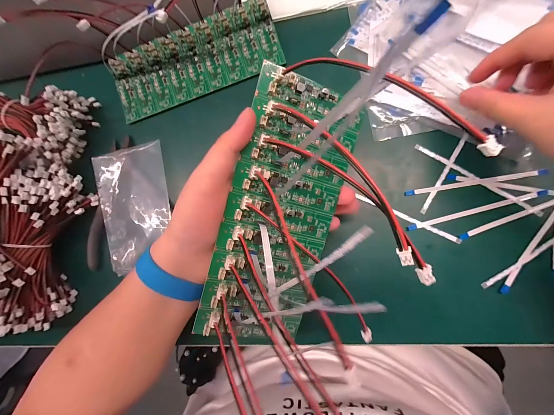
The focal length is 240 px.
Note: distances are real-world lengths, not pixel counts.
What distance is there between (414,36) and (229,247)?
259 millimetres

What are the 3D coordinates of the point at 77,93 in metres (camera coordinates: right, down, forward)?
(-0.228, -0.131, 0.270)

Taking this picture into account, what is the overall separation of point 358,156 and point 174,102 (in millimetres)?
213

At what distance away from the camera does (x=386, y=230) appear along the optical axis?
225 millimetres

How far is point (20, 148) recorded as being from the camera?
0.227 meters

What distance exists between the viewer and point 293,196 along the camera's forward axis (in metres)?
0.177

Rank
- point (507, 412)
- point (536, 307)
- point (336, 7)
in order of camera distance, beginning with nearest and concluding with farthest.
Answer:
point (536, 307) < point (336, 7) < point (507, 412)

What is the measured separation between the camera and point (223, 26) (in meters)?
0.259

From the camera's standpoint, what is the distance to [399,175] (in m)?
0.231

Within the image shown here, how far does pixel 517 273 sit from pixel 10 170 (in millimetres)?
474

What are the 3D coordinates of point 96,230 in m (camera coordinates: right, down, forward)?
(-0.199, 0.025, 0.261)

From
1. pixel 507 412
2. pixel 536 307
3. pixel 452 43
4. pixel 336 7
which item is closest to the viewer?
pixel 536 307

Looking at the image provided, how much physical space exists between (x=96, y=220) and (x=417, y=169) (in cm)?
34.1

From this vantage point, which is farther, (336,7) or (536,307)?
(336,7)

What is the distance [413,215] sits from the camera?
22.4cm

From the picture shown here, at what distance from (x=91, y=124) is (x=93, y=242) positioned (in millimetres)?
139

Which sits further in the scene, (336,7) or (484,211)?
(336,7)

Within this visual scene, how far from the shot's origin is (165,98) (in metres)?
0.270

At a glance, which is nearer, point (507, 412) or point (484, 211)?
point (484, 211)

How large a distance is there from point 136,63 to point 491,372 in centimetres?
59.4

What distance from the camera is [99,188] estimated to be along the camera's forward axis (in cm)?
26.5

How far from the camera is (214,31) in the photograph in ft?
0.857

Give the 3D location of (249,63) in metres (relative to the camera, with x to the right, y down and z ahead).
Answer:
(-0.031, -0.159, 0.260)
